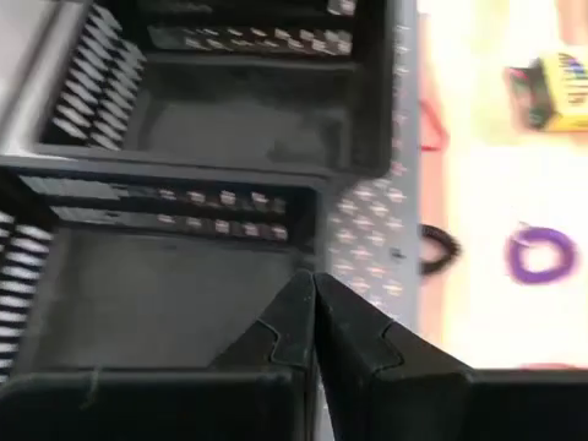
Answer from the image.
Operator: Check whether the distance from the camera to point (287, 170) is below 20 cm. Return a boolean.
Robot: True
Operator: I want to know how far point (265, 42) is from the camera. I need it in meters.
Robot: Around 0.230 m.
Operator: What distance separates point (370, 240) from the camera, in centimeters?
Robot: Around 19.7 cm.
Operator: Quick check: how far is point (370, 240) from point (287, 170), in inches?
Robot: Around 2.6 in.
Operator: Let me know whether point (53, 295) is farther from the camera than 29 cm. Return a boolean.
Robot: False
